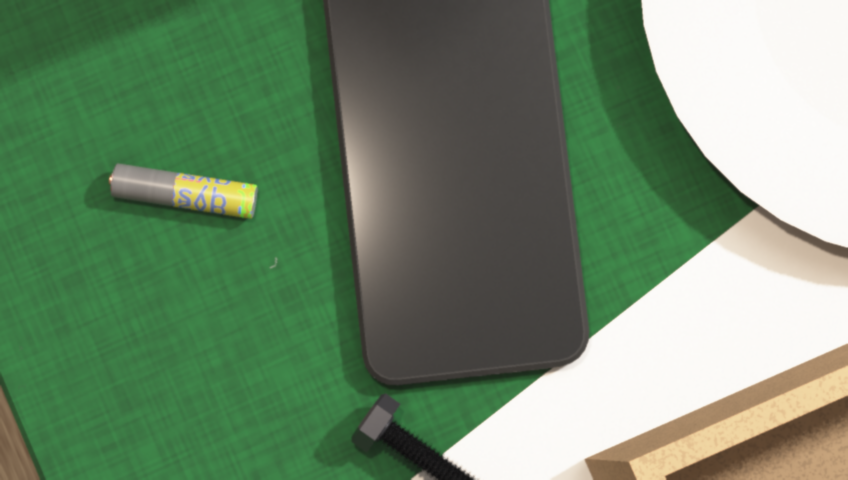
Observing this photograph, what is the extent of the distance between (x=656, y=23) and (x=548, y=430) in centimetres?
12.9

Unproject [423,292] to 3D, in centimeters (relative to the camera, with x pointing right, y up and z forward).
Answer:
(0.0, -1.6, 60.5)

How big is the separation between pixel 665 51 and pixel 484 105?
0.06 m

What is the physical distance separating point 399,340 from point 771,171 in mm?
125

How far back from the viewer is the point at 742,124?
1.990 ft

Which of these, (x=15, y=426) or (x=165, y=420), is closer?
(x=165, y=420)

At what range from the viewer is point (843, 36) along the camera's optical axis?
61.9 centimetres

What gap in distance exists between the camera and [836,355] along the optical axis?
1.856 feet

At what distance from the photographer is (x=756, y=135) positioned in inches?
23.88

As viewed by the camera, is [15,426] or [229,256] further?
[15,426]

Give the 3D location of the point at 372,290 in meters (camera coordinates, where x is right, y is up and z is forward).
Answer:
(-0.016, -0.015, 0.605)

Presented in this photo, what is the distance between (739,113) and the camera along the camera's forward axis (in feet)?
1.99

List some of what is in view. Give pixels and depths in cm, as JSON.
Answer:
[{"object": "battery", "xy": [183, 190], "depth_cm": 60.5}]

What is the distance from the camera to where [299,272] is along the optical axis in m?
0.61

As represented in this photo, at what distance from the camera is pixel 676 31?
607mm

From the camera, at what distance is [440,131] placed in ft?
2.00

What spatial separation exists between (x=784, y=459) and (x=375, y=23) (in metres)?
0.18

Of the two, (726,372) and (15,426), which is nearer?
(726,372)
